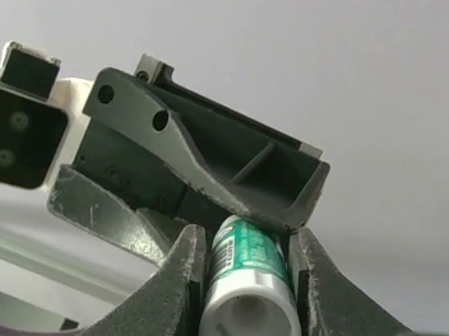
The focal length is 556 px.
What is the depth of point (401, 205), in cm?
75.6
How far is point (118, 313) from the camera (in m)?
0.092
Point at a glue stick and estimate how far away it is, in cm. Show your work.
Position in the image: (252, 324)
Edge pixels: (206, 297), (296, 311)
Size in the image = sqrt((296 - 206)^2 + (311 - 297)^2) = 91 px
Real size ≈ 1.7 cm
Distance = focal length * real size / size in the image = 556 * 1.7 / 91 = 10.4 cm
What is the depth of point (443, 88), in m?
0.669
